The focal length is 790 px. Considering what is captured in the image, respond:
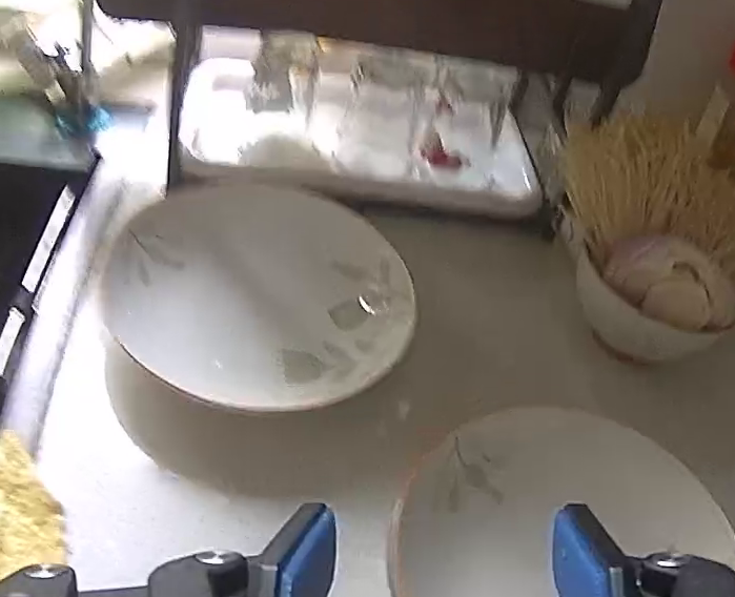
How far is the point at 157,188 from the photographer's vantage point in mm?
549

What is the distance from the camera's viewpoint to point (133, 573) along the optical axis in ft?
1.13

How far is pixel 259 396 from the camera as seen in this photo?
42.8 cm

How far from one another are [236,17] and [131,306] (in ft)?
0.75

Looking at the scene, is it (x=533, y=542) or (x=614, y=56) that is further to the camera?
(x=614, y=56)

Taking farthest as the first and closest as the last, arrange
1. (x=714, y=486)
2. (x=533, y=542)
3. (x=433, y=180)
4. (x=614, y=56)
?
1. (x=433, y=180)
2. (x=614, y=56)
3. (x=714, y=486)
4. (x=533, y=542)

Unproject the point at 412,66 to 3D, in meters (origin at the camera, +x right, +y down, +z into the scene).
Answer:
(0.031, -0.173, 0.571)

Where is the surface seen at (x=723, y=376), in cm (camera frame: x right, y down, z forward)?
(25.8, 5.5, 53.0)

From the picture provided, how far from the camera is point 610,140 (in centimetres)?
49.4

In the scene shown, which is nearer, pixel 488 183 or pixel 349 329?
pixel 349 329

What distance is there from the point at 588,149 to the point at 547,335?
12.8 centimetres

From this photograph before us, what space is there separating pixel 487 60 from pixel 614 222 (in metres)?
0.16

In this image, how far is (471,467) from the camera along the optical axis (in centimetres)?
40.3

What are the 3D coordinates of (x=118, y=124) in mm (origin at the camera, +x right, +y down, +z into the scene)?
(-200, -139, 598)

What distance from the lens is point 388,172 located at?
1.959ft

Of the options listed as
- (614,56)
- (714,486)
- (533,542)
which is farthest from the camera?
(614,56)

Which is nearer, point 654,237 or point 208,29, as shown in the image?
point 654,237

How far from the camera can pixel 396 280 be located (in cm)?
48.2

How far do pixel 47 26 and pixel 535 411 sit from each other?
50.3cm

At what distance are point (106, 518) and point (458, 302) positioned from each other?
27.3 cm

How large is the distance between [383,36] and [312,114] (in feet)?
0.29

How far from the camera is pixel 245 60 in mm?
609

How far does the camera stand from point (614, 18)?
1.651ft
